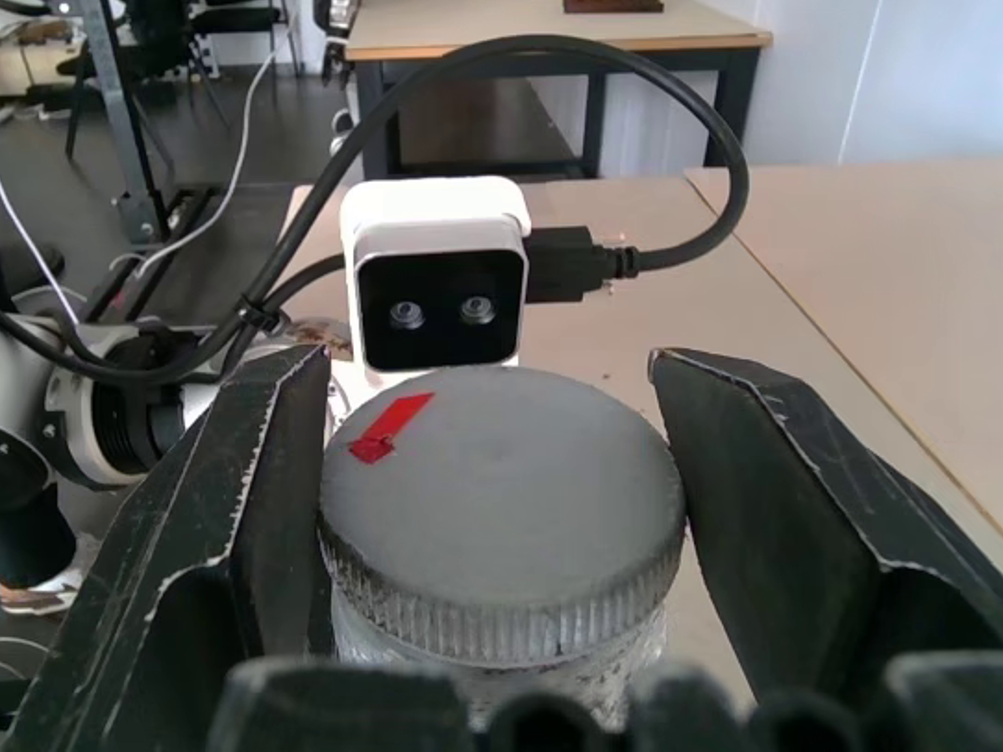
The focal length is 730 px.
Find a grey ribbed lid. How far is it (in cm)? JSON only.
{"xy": [513, 534], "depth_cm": 8.3}
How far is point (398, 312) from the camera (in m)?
0.173
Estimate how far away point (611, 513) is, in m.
0.085
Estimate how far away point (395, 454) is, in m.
0.096
